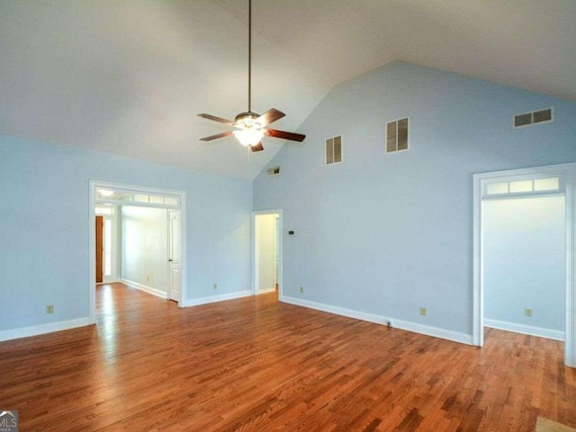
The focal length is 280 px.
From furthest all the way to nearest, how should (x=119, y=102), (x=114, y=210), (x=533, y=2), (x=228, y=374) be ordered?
(x=114, y=210), (x=119, y=102), (x=228, y=374), (x=533, y=2)

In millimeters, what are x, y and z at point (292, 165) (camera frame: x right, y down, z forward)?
(78, -1147, 6294)

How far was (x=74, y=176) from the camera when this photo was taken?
453 centimetres

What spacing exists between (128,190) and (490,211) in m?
6.47

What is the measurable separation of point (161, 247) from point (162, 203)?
5.07ft

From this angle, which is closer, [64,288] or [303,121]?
[64,288]

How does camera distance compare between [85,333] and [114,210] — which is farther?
[114,210]

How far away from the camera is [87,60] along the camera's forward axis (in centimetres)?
330

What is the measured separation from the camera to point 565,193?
3387 mm

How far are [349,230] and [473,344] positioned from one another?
246 centimetres

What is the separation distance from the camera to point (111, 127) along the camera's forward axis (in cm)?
436

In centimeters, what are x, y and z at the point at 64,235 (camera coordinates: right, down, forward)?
(-369, 32, 442)

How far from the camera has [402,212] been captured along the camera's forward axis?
4.64 meters

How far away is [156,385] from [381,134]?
484 centimetres

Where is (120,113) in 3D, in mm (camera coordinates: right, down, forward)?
(-2597, -1584, 4192)

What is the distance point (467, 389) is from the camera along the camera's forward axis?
285 centimetres

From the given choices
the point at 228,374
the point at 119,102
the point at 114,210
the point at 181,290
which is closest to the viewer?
the point at 228,374

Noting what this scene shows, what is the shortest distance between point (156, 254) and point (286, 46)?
573 centimetres

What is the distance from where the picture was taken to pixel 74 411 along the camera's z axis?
234cm

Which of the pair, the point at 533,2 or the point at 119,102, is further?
the point at 119,102

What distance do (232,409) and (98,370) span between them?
70.2 inches

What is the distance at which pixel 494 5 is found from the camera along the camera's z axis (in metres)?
2.07

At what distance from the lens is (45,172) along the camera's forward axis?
168 inches
